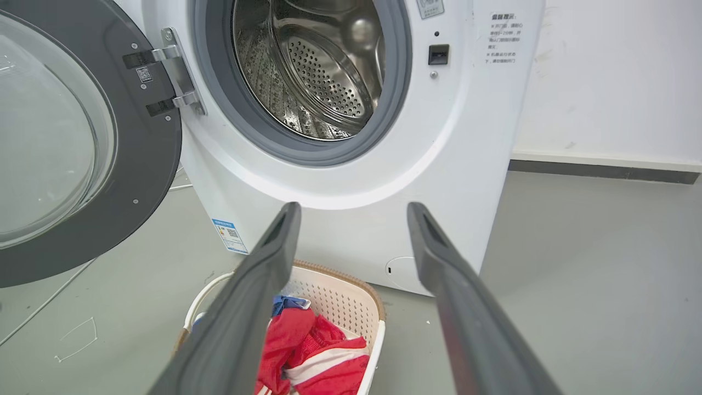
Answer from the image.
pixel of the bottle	Bottle not visible.
the point at (311, 350) depth estimate (cm)	46
camera proximity the point at (593, 176) vs the point at (641, 116)	point at (641, 116)
pixel of the washing machine	(449, 153)
